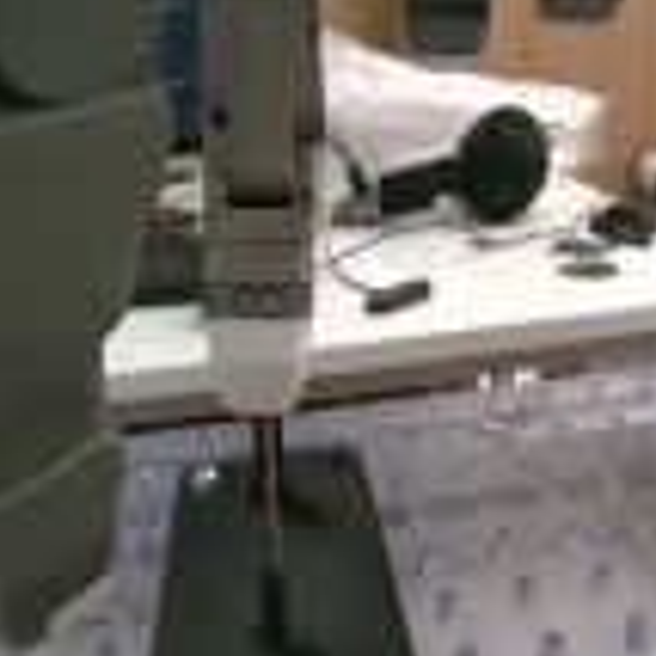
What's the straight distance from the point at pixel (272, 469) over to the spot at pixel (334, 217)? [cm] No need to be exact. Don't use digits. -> eighty-four centimetres
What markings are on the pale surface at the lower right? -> Repeated small dark marks in rows
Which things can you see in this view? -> A white table, a round black device, cables, a white bag-like item, a dark plate and grey machine parts
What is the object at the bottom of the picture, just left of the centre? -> It is a flat, dark rectangular plate.
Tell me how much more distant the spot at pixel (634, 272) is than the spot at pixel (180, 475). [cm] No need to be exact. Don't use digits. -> forty-four centimetres
